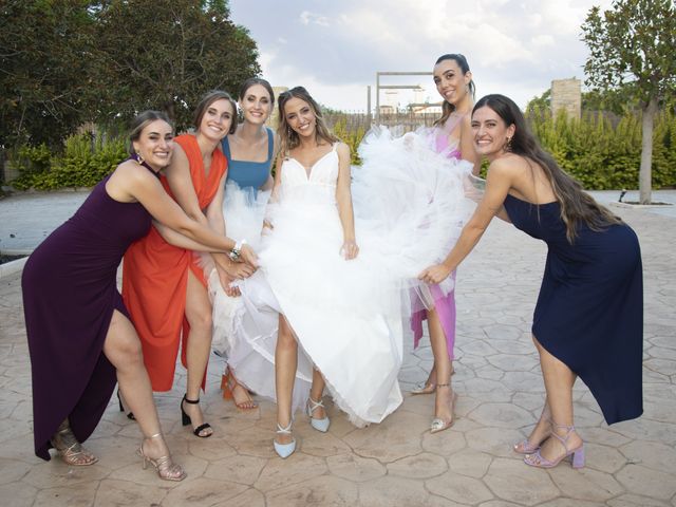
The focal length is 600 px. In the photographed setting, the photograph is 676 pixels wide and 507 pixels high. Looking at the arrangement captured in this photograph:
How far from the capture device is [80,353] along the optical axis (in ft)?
9.28

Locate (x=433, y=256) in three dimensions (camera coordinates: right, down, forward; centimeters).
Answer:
(53, 1, 329)

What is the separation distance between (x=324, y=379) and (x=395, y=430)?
568 mm

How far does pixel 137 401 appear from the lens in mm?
2936

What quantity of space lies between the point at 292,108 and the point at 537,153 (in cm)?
138

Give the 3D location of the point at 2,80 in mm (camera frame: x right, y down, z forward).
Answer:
(-4159, -2142, 7383)

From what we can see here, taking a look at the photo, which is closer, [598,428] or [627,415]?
[627,415]

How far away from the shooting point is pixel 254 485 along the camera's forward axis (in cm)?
285

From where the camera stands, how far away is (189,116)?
1587cm

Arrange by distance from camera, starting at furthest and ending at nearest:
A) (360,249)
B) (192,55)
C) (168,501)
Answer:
(192,55) → (360,249) → (168,501)

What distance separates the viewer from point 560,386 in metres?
2.88

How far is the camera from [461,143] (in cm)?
361

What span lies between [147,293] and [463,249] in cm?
172

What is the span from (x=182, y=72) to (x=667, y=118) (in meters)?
14.3

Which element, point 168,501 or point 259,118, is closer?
point 168,501

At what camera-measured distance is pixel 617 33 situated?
1225 cm

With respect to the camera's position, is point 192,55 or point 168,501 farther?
point 192,55

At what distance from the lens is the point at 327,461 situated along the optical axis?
3.07 metres

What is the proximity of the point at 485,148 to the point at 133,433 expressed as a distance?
2539mm

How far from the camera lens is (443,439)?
3.27m

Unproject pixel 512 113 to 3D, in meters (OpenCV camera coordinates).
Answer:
(0.86, -0.69, 2.94)

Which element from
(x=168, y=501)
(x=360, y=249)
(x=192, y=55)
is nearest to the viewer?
(x=168, y=501)

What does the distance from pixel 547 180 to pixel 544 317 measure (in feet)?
2.23
